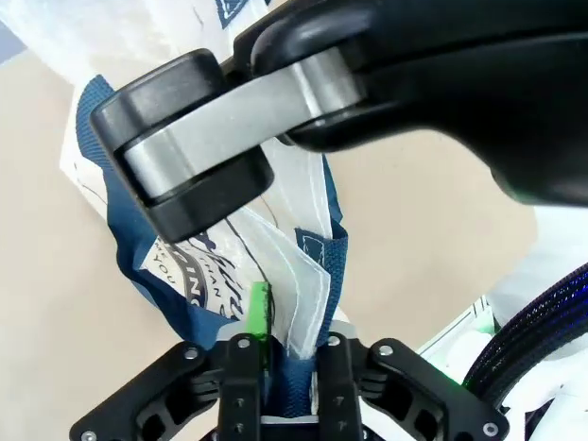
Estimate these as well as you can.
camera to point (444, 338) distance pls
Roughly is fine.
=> About 69 cm.
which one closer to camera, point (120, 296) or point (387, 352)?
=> Point (387, 352).
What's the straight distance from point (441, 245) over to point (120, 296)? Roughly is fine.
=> About 47 cm.
